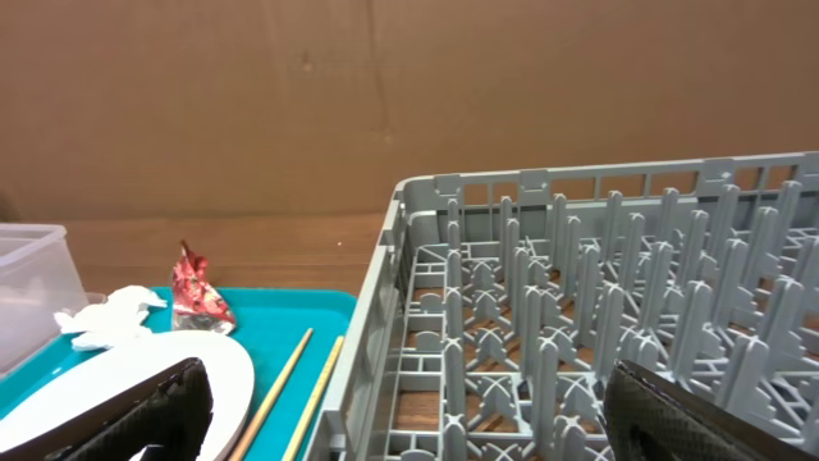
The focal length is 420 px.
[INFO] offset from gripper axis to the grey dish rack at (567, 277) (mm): 151 to the right; 132 down
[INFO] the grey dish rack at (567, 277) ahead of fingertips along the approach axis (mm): 266
